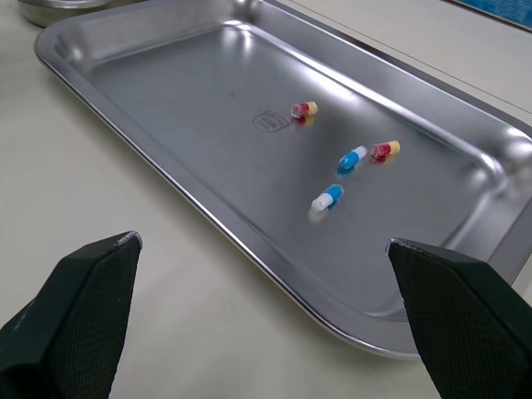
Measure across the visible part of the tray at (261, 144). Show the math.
Real size ≈ 30.5 cm
Edges: (42, 35), (517, 272)
Size in pixels = √((517 - 42)² + (272 - 35)²) = 531 px
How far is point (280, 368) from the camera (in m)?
0.14
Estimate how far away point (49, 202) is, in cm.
17.8
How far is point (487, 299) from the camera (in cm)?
6.4
